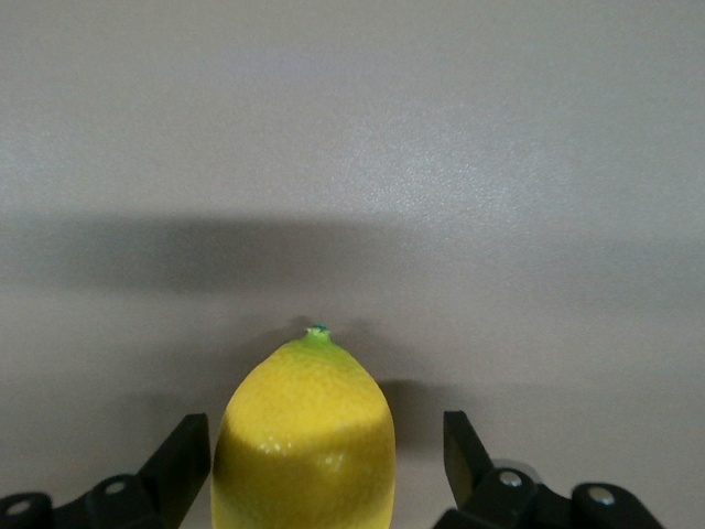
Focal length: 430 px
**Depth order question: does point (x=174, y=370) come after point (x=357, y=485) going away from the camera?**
Yes.

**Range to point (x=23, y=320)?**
Approximately 167 millimeters.

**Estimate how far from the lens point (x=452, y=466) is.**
Approximately 137 millimeters.

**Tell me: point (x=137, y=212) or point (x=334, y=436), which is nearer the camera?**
Point (x=334, y=436).

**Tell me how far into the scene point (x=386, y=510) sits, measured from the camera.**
Approximately 135 millimeters.

